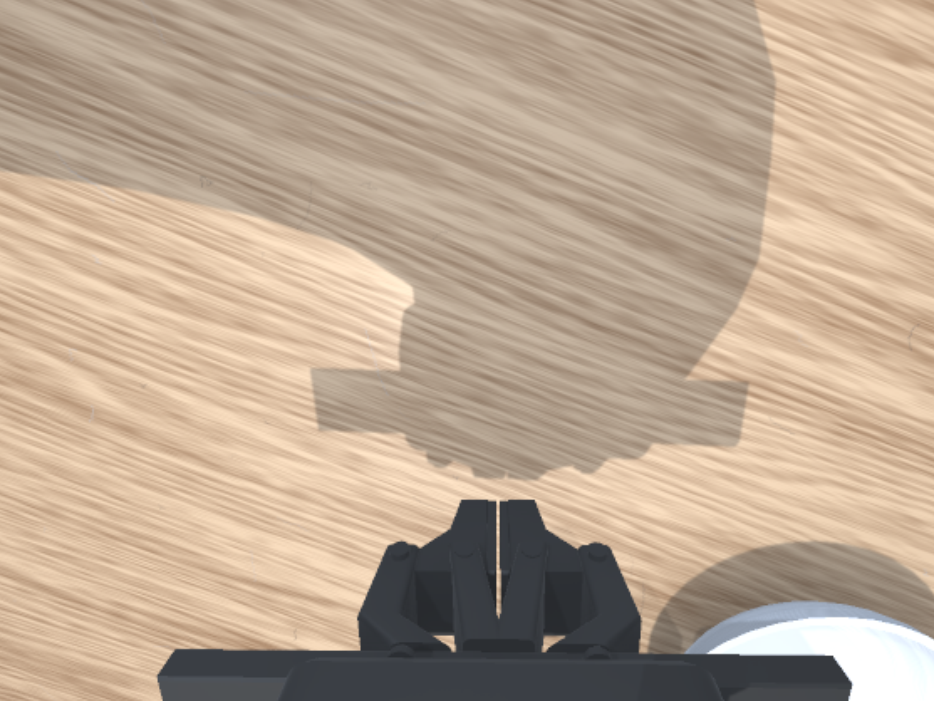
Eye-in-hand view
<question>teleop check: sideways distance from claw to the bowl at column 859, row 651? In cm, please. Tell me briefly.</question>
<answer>13cm to the right.</answer>
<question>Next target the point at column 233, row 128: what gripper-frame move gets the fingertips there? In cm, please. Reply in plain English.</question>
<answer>To get to the point at column 233, row 128: 7cm to the left, 11cm up and 2cm forward.</answer>
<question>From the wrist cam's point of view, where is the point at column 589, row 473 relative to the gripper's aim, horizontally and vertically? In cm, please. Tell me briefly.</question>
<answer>It needs 3cm to the right and 0cm up.</answer>
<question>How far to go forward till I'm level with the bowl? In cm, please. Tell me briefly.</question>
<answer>Estimated 2cm.</answer>
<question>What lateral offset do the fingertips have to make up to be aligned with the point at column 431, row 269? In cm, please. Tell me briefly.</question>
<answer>Just about 2cm to the left.</answer>
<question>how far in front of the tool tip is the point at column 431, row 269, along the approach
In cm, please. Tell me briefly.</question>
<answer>2cm from the fingertips.</answer>
